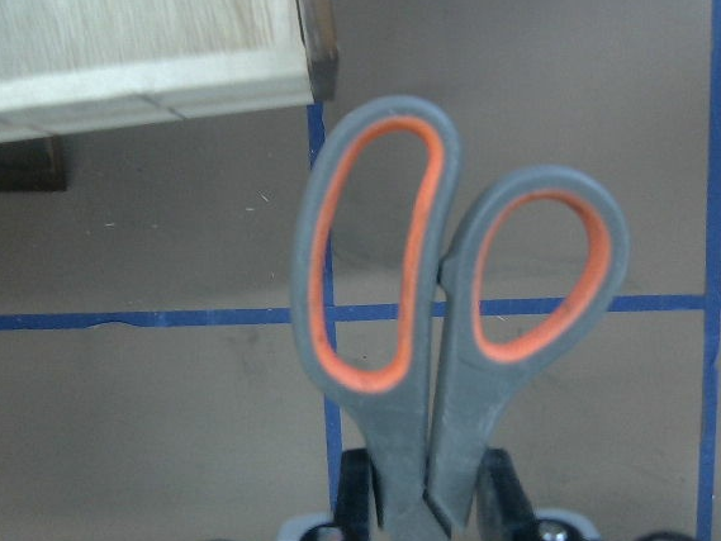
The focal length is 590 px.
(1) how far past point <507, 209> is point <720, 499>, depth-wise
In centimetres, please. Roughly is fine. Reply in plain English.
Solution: Around 23 cm, I think.
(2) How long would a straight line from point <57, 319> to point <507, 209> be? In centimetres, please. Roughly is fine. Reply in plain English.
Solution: Approximately 33 cm.
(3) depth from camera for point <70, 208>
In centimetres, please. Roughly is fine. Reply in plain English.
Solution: It's 37 cm away.
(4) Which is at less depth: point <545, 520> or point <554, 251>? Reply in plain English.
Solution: Point <545, 520>.
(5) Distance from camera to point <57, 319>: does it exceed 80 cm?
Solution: No
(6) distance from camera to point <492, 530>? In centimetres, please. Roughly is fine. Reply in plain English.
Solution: That's 14 cm.
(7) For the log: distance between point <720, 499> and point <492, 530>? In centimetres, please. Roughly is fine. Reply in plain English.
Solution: About 32 cm apart.
